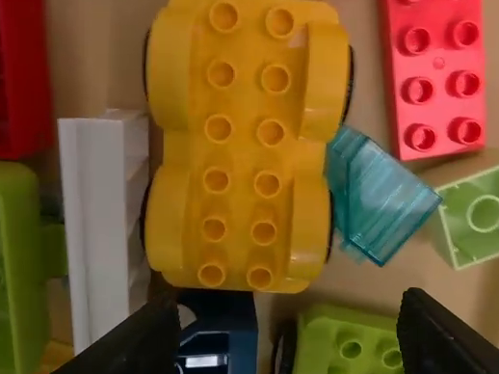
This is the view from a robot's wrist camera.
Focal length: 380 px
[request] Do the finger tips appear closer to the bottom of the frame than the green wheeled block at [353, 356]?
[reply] No.
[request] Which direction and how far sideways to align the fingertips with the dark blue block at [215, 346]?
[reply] Relative to the jaws, the side-to-side position of the dark blue block at [215, 346] is 2.5cm to the left.
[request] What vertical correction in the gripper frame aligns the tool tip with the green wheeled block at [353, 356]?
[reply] The gripper's vertical error to the green wheeled block at [353, 356], expressed in its own frame, is 4.8cm down.
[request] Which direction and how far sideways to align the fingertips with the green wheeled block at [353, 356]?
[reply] Relative to the jaws, the side-to-side position of the green wheeled block at [353, 356] is 2.3cm to the right.
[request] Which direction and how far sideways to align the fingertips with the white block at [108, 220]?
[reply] Relative to the jaws, the side-to-side position of the white block at [108, 220] is 5.1cm to the left.
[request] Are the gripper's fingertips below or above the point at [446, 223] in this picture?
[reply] The gripper's fingertips appear below the point at [446, 223] in the picture.
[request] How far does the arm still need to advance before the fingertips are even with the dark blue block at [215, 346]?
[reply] Counting only the direction the gripper points, the dark blue block at [215, 346] is ahead of the jaw tips by 1.6cm.
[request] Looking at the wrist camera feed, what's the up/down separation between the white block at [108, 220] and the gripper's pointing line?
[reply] In the eye-in-hand camera, the up/down gap between the gripper's aim and the white block at [108, 220] is 1.5cm up.
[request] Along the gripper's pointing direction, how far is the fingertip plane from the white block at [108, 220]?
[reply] The fingertips would draw level with the white block at [108, 220] after a forward move of 1.9cm.
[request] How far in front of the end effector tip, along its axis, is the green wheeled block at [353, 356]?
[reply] Along the tool axis, the green wheeled block at [353, 356] sits beyond the tool tip by 2.5cm.
